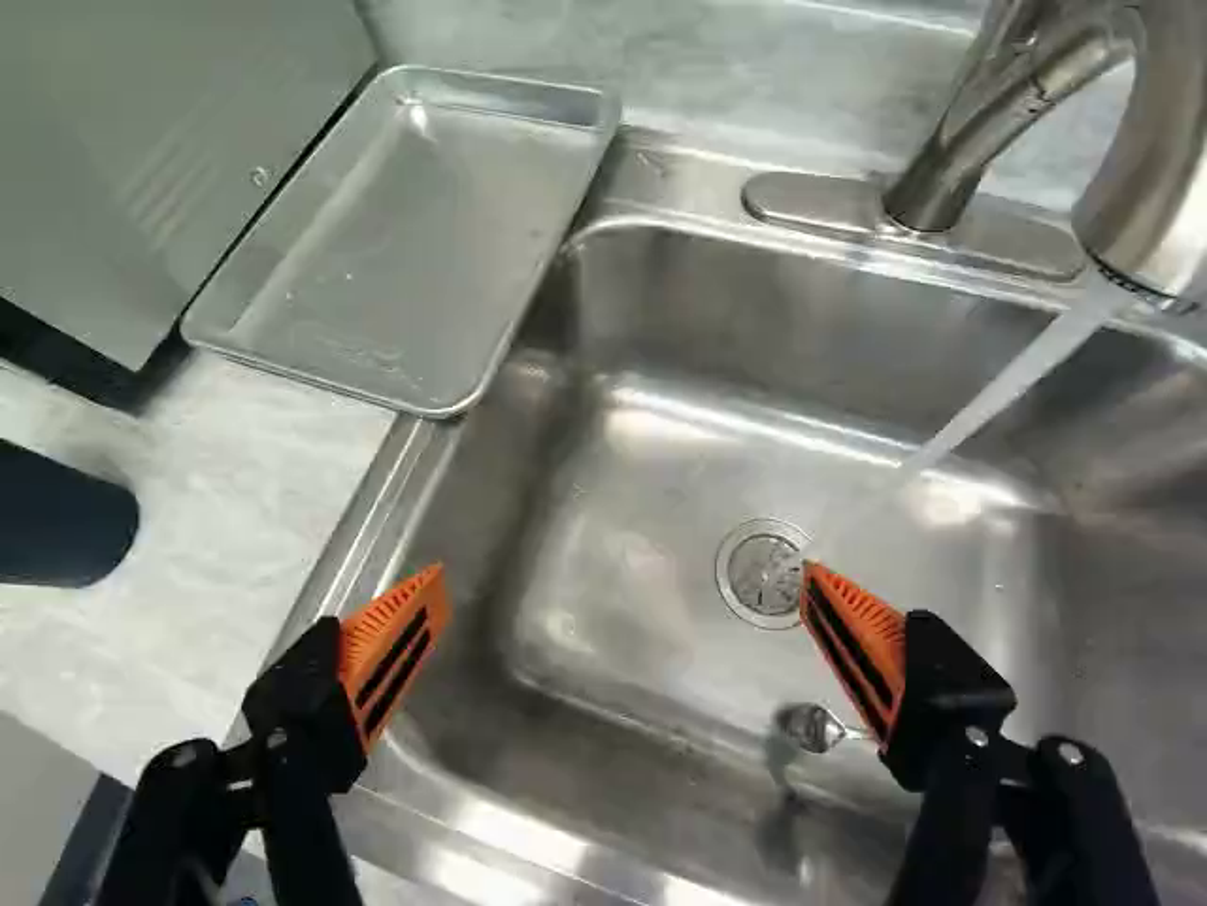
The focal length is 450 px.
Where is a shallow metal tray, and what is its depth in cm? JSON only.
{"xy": [406, 236], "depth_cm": 36.1}
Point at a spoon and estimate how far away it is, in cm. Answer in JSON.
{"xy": [811, 729], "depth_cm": 42.0}
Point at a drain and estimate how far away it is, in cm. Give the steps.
Position in the image: (764, 574)
Edges: (753, 624), (765, 519)
Apparent size = sqrt((765 - 753)**2 + (624 - 519)**2) = 106 px
Actual size ~ 11.0 cm
Depth = focal length * actual size / apparent size = 450 * 11.0 / 106 = 46.7 cm
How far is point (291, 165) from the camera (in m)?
0.358
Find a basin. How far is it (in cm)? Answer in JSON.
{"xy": [653, 567], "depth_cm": 47.8}
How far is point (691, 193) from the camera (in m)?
0.372
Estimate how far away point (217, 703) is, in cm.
25.0
